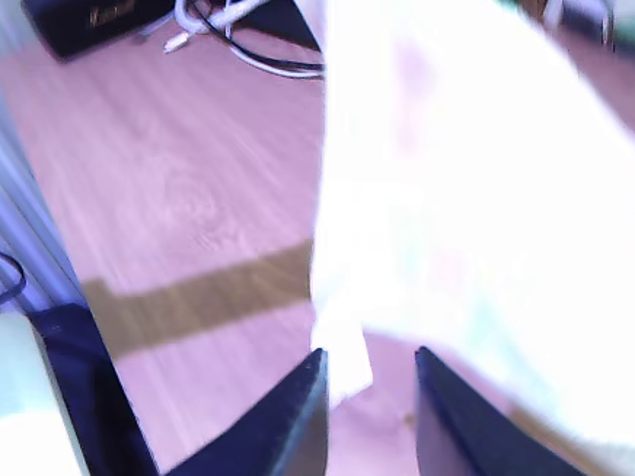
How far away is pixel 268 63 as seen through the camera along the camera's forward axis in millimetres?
699

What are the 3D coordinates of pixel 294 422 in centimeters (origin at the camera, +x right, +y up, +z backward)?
(-0.3, -2.7, -9.8)

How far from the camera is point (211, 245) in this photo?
495 millimetres

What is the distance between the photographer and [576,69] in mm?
556

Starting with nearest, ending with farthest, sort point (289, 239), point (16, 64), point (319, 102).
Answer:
point (289, 239), point (319, 102), point (16, 64)

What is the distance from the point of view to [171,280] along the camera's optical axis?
1.560 ft

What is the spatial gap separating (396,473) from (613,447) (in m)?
0.103

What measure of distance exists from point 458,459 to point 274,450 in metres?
0.026

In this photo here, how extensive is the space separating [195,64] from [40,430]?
1.522 ft

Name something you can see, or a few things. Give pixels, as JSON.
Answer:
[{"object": "tea towel", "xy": [468, 200]}]

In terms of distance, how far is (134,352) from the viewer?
0.431 metres

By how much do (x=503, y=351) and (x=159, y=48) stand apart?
613 mm

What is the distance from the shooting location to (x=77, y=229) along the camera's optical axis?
550 mm

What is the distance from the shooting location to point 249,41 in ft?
2.460

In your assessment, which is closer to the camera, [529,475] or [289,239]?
[529,475]

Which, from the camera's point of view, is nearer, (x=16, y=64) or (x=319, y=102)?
(x=319, y=102)

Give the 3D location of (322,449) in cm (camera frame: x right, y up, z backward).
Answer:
(0.1, -3.8, -11.8)

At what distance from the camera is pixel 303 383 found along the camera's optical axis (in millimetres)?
112
